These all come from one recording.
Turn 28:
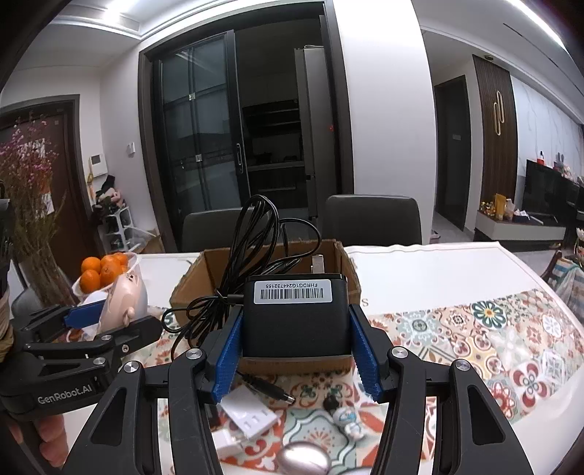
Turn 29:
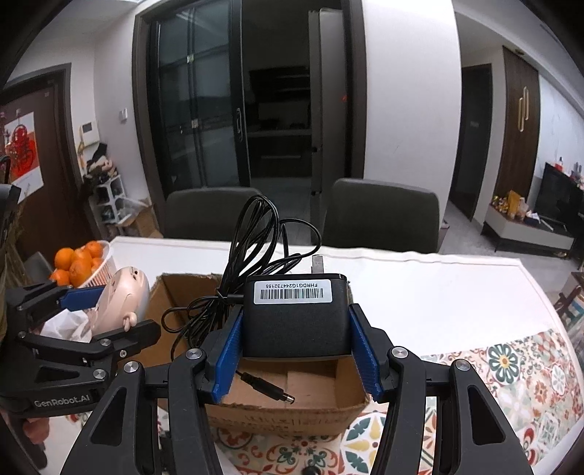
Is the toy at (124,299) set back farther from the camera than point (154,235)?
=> no
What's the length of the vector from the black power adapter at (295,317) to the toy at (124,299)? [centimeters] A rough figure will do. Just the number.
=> 11
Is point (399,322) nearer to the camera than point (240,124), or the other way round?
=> point (399,322)
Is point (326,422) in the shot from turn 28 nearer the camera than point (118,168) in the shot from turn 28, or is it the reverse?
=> point (326,422) in the shot from turn 28
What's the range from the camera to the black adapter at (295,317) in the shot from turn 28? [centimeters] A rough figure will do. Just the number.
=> 10
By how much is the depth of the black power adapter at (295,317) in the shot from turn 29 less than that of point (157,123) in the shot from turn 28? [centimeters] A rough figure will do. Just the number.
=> 125
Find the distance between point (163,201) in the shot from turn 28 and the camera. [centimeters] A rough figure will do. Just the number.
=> 163
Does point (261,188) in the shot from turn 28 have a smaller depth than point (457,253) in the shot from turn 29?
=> no
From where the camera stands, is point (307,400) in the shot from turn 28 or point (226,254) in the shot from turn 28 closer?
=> point (307,400) in the shot from turn 28
